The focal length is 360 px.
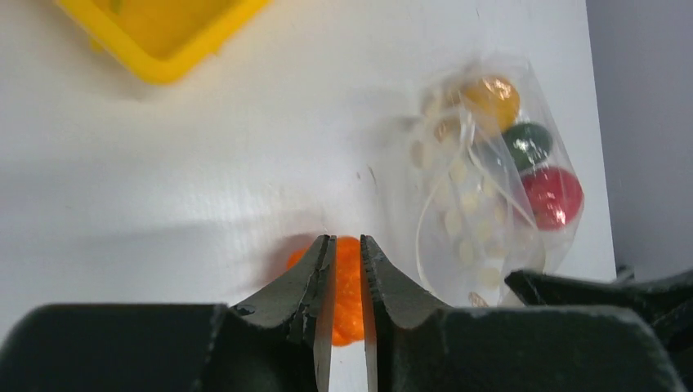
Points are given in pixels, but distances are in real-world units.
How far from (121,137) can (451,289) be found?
0.34m

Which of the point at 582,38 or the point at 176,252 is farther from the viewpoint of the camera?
the point at 582,38

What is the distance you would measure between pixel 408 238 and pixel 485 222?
11.9 centimetres

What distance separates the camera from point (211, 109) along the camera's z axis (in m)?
0.27

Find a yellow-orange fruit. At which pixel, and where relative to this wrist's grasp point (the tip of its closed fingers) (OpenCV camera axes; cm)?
(490, 98), offset (17.7, -14.3, 27.7)

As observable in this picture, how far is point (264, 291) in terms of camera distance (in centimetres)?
8.8

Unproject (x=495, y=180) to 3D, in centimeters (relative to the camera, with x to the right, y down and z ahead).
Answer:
(18.0, -2.4, 42.4)

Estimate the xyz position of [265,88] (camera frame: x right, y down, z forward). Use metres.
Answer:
(-0.067, -0.094, 0.297)

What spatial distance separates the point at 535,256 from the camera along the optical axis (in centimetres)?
44.5

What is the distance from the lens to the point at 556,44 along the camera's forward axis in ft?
1.73

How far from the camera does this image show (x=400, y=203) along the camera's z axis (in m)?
0.36

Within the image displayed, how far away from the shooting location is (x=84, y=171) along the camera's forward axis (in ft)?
0.76

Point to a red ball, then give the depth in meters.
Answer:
(552,196), 0.429 meters

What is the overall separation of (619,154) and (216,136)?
672 millimetres

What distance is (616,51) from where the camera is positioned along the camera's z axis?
592mm

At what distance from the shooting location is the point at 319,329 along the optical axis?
0.269 feet

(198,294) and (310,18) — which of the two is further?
(310,18)

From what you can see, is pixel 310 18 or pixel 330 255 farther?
pixel 310 18

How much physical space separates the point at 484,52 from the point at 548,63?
0.15 metres
